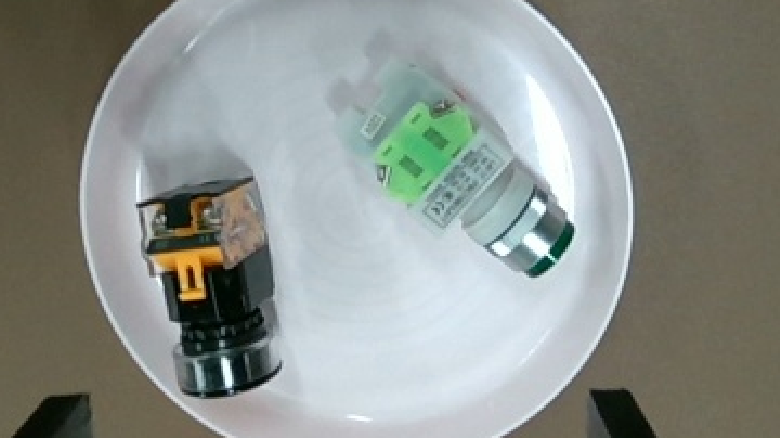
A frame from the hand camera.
* **end effector tip to the plate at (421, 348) distance:** 14.1 centimetres.
